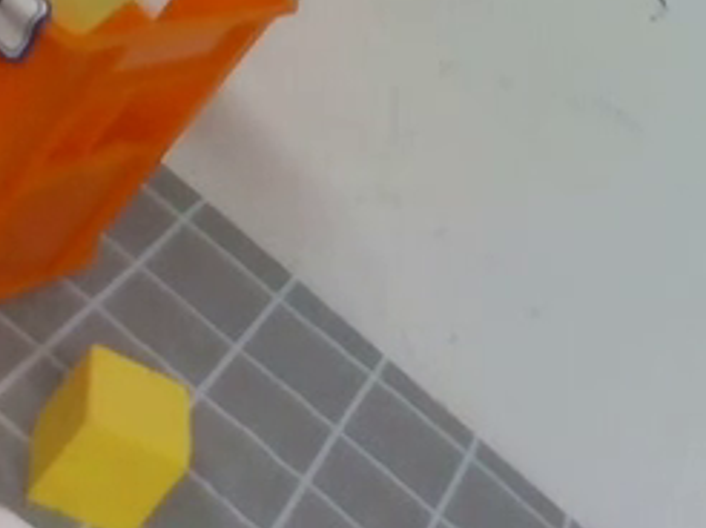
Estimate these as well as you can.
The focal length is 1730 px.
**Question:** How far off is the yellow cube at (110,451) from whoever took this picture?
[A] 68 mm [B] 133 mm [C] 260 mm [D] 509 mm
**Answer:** [D] 509 mm

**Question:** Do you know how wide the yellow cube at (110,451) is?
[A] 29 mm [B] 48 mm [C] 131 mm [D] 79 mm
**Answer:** [B] 48 mm

